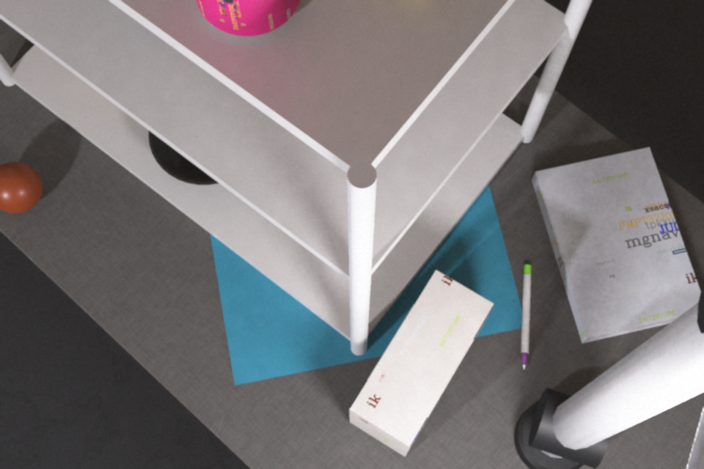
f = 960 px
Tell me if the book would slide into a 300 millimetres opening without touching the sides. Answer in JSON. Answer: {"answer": true}
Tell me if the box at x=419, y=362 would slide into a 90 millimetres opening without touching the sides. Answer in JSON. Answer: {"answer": true}
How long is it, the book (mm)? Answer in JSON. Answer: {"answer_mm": 195}
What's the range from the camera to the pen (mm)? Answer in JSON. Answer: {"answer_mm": 1024}
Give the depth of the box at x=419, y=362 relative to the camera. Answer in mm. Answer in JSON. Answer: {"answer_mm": 915}
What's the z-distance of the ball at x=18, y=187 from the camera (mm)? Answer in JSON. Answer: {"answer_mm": 1025}
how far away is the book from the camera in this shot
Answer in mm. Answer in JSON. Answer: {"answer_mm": 1031}
